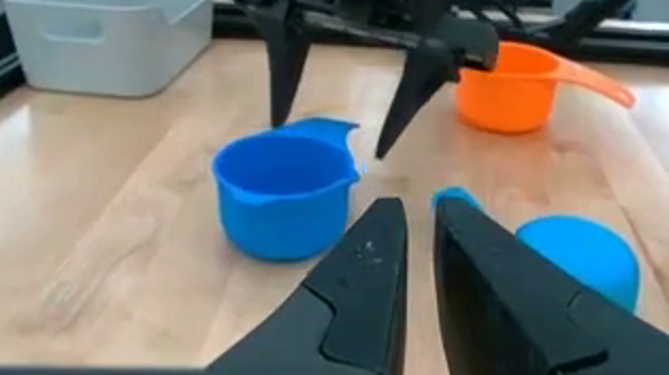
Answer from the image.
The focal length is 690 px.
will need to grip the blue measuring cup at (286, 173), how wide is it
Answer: about 75 mm
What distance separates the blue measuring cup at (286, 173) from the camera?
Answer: about 420 mm
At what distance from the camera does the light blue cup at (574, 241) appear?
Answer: about 343 mm
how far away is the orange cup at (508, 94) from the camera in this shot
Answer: about 535 mm
